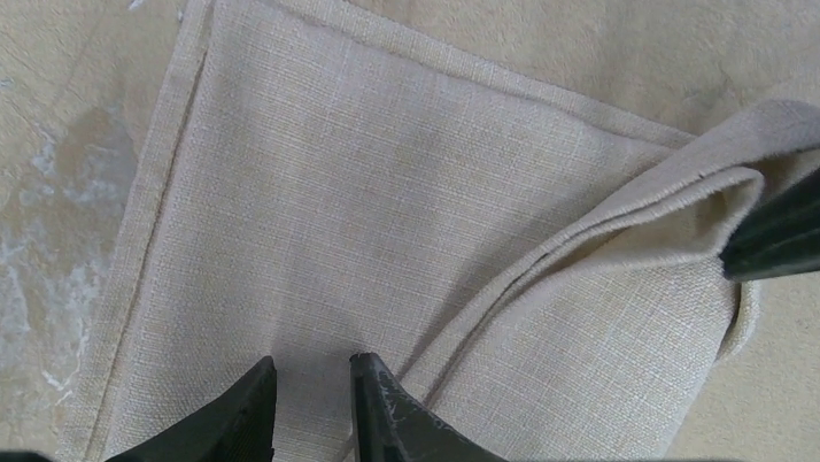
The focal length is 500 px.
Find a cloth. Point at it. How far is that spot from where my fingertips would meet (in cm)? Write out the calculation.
Where the fingertips would meet: pixel (321, 364), depth ≈ 14.8 cm
Cloth: pixel (402, 206), depth ≈ 14.7 cm
Forward = object depth − fingertip depth = 14.7 − 14.8 = -0.1 cm
Right of the fingertips ≈ 2.4 cm
Down from the fingertips ≈ -4.7 cm
Straight-line distance = √(forward² + right² + down²) = √((-0.1)² + 2.4² + (-4.7)²) = 5.3 cm
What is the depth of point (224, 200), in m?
0.143
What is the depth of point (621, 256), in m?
0.145
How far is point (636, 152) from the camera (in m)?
0.149
